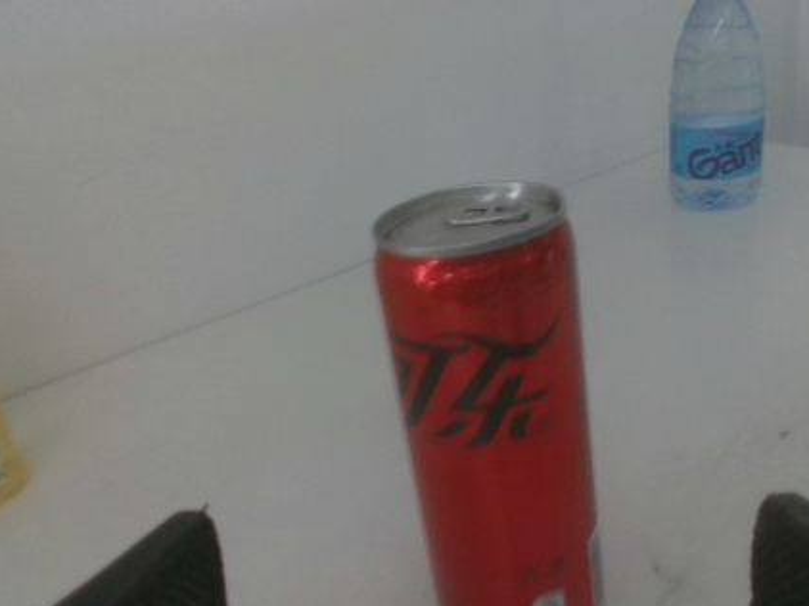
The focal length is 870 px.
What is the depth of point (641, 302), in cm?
51.6
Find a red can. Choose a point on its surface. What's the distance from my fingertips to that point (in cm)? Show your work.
Where the fingertips would meet: at (485, 571), depth ≈ 11.9 cm
Red can: at (495, 422), depth ≈ 23.3 cm
Forward = object depth - fingertip depth = 23.3 - 11.9 = 11.4 cm
Right of the fingertips ≈ 0.7 cm
Down from the fingertips ≈ -1.0 cm
Distance = sqrt(forward^2 + right^2 + down^2) = sqrt(11.4^2 + 0.7^2 + (-1.0)^2) = 11.5 cm
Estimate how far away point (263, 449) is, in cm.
43.8
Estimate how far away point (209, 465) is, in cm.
43.2
